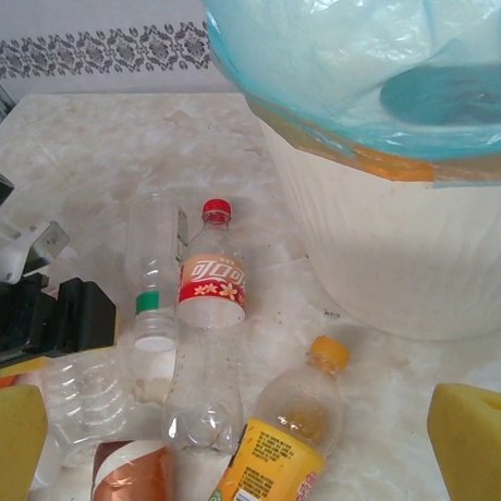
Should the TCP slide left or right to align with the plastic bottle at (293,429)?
right
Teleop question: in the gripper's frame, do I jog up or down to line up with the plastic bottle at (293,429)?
down
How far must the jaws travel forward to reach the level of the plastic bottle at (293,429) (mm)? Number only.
137
